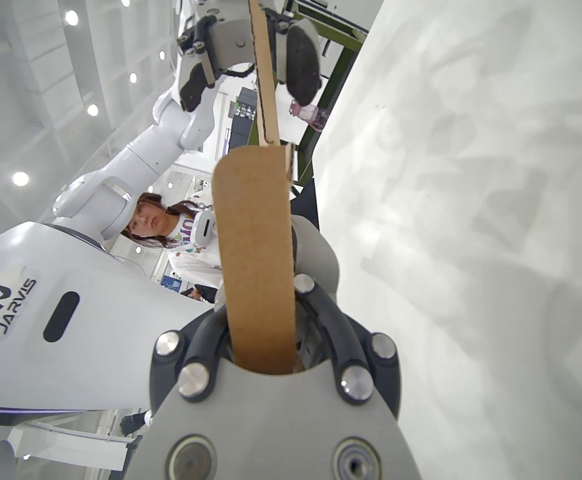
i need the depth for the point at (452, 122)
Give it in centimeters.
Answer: About 20.7 cm.
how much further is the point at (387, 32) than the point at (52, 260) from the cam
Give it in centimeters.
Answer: About 5.0 cm.
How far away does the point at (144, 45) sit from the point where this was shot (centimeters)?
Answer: About 471.0 cm.
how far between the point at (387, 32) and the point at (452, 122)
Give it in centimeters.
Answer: About 26.0 cm.
